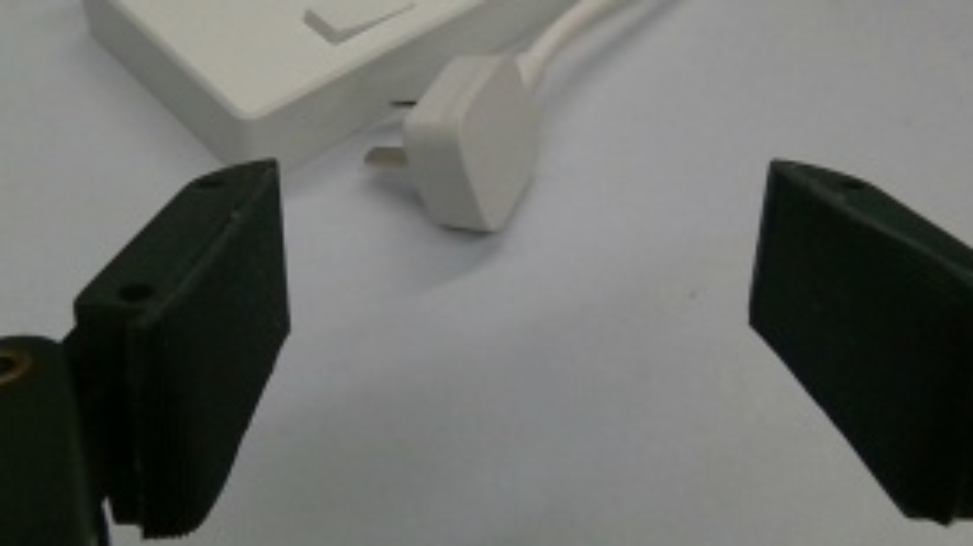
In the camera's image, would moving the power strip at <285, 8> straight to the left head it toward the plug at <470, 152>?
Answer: no
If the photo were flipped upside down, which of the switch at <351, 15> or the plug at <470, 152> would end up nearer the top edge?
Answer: the plug
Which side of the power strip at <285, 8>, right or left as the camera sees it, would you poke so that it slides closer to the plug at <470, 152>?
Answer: left
